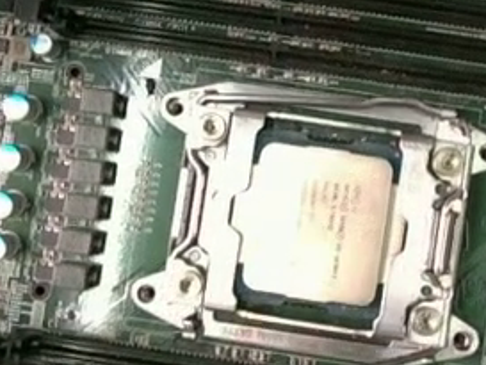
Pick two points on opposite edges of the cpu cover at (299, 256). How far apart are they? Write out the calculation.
Real size ≈ 7.6 cm
Opposite edges: (287, 349), (321, 92)
Apparent size = √((321 - 287)² + (349 - 92)²) = 259 px
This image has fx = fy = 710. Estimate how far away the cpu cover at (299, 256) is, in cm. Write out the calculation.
Depth = focal length × real size / apparent size = 710 × 7.6 / 259 = 20.8 cm
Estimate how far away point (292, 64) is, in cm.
20.9
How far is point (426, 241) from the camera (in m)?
0.20
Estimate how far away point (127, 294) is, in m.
0.21
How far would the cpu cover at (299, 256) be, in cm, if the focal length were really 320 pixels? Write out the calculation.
Depth = focal length × real size / apparent size = 320 × 7.6 / 259 = 9.4 cm
